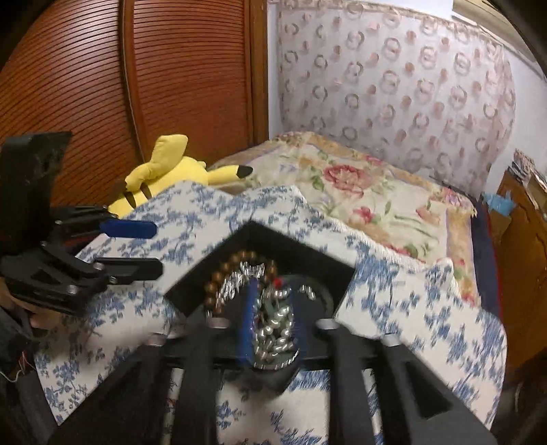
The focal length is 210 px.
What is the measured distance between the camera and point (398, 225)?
724 millimetres

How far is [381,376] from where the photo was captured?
0.053 m

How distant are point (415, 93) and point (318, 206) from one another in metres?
1.498

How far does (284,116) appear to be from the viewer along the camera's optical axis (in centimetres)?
203.2

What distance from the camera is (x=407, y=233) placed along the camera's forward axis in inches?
27.09

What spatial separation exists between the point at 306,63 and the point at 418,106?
1102mm

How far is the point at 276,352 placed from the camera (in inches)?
6.47

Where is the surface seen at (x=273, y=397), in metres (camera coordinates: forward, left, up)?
(0.146, -0.001, -0.149)

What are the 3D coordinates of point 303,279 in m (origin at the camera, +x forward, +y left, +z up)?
(0.226, -0.034, -0.053)

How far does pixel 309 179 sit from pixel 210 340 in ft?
3.097

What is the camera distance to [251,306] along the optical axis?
0.096 metres

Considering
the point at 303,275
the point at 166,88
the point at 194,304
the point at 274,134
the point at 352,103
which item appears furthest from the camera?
the point at 274,134

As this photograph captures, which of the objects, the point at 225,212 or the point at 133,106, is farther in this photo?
the point at 133,106

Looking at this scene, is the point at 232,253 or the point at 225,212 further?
the point at 225,212

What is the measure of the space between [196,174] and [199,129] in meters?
0.443

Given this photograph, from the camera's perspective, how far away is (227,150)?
1.153 metres

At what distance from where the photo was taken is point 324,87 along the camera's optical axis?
1.599 meters
